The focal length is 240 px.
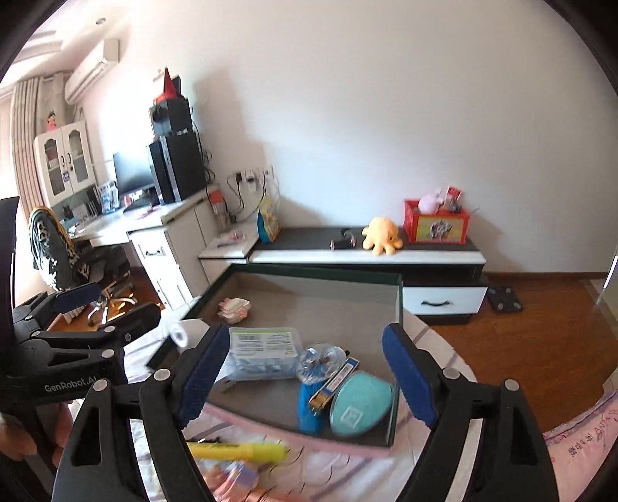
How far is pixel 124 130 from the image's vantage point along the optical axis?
1.247 m

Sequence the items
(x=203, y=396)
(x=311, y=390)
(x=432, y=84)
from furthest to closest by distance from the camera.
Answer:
1. (x=432, y=84)
2. (x=311, y=390)
3. (x=203, y=396)

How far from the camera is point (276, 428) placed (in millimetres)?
170

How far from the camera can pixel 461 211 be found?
1049 millimetres

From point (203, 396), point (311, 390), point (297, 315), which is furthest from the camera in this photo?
point (297, 315)

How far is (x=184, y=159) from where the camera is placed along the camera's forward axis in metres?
1.084

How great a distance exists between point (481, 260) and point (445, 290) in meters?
0.244

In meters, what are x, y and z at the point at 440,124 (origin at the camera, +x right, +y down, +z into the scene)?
(0.725, -0.743, 0.953)

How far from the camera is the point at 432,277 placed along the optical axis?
41.20 inches

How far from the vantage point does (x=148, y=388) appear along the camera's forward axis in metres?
0.062

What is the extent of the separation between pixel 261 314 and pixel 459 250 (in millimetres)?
1073

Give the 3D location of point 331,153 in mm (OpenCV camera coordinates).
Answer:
(146, -596, 1172)

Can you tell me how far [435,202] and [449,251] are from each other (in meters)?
0.251

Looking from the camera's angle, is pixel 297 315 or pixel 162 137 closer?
pixel 297 315

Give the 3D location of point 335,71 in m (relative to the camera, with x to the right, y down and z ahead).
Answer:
(0.157, -0.998, 0.926)

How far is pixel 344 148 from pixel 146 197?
1.363 metres

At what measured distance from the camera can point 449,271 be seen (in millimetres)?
1046

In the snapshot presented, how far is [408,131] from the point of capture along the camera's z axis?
1.022m

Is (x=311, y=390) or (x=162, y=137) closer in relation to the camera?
(x=311, y=390)

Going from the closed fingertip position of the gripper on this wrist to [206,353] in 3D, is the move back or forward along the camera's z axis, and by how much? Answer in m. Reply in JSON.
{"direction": "back", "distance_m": 0.043}

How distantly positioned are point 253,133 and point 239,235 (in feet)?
1.949

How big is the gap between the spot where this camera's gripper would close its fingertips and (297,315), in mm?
231

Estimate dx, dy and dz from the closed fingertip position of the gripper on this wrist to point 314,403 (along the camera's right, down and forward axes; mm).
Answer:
(9, 97, 71)

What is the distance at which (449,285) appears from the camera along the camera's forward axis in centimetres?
99.8

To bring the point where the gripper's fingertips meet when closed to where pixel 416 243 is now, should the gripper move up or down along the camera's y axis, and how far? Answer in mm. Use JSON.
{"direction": "up", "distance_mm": 141}

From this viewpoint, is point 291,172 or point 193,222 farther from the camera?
point 291,172

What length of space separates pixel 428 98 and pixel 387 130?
0.313 meters
